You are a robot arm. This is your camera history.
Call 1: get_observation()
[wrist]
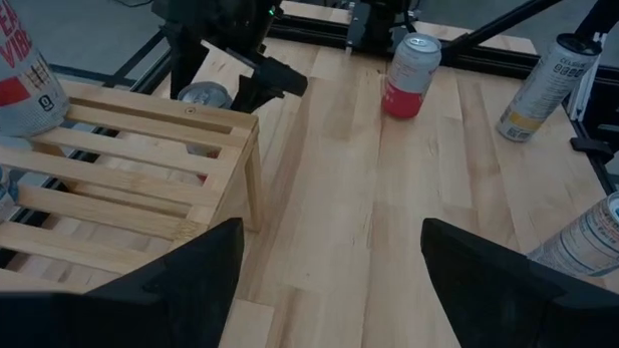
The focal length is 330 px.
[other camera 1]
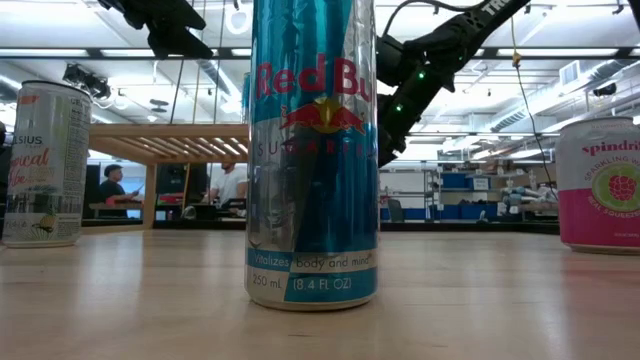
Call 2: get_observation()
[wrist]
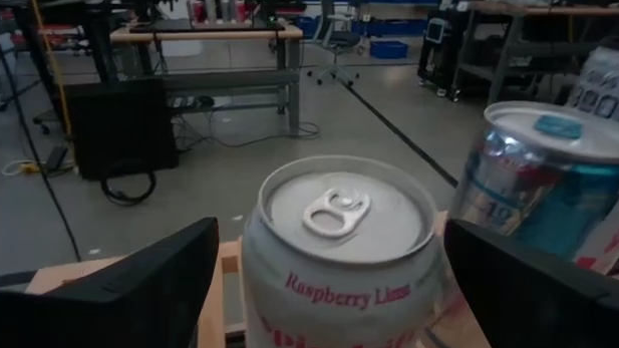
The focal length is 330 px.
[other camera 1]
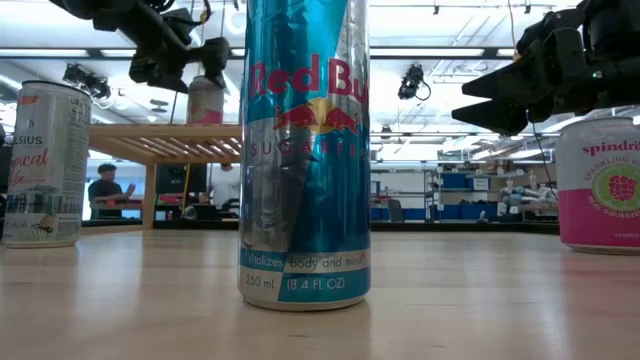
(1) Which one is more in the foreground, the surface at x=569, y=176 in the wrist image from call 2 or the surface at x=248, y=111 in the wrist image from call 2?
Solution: surface at x=569, y=176 in the wrist image from call 2
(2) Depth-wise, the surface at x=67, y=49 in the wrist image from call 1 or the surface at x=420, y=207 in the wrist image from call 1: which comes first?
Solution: surface at x=420, y=207 in the wrist image from call 1
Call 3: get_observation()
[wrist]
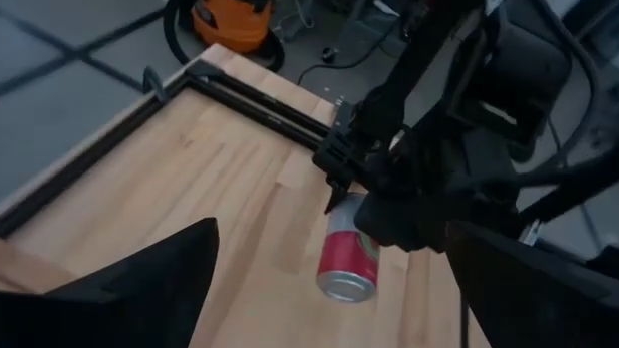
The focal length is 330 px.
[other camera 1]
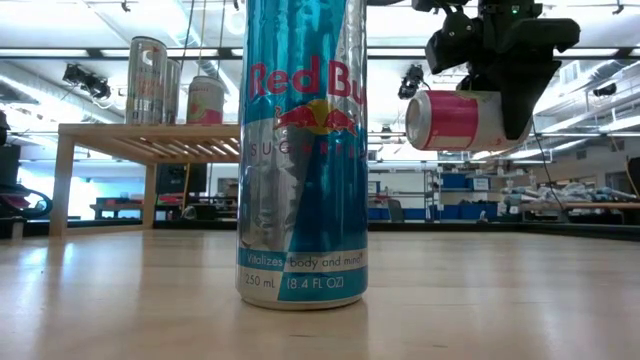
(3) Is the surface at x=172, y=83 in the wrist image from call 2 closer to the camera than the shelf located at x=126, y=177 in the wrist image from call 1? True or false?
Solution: False
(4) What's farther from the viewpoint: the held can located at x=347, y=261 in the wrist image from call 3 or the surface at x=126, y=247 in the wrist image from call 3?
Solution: surface at x=126, y=247 in the wrist image from call 3
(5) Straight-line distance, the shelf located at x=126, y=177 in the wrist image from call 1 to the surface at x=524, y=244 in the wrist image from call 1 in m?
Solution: 0.450
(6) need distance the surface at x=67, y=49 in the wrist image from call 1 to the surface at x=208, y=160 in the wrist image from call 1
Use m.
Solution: 2.647
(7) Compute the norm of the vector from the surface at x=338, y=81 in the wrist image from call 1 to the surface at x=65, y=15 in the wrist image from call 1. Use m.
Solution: 2.906
